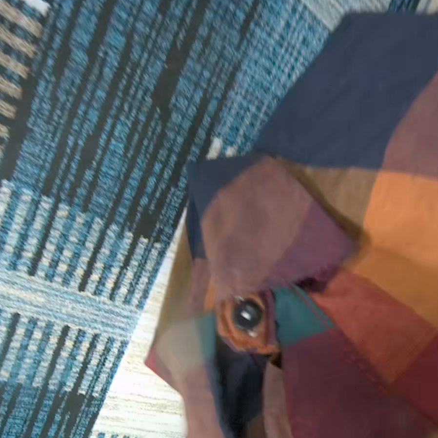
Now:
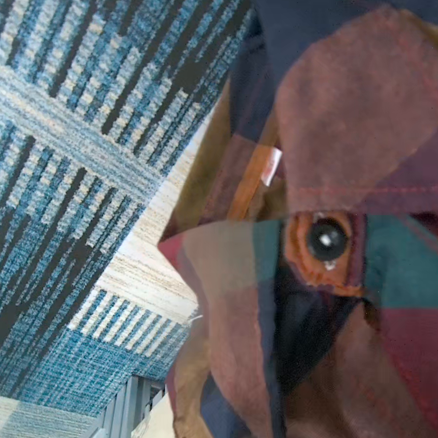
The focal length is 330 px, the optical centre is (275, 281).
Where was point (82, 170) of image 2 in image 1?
[66, 327]
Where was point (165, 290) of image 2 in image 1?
[162, 413]
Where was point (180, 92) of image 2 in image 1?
[141, 239]
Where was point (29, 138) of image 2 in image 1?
[15, 315]
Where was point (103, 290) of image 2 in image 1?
[101, 433]
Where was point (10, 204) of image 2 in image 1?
[2, 378]
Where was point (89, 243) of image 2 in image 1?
[81, 391]
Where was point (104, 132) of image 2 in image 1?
[81, 290]
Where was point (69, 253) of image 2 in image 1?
[63, 407]
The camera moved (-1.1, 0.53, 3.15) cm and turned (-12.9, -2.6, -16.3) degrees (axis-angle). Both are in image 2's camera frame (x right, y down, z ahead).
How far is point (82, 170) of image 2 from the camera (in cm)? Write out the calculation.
In image 1: (66, 327)
Lens distortion: small, but non-square pixels can throw off triangulation
Depth by eye ≈ 29.0 cm
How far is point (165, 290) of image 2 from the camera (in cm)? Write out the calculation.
In image 1: (162, 413)
Lens distortion: small, but non-square pixels can throw off triangulation
Depth by eye ≈ 38.4 cm
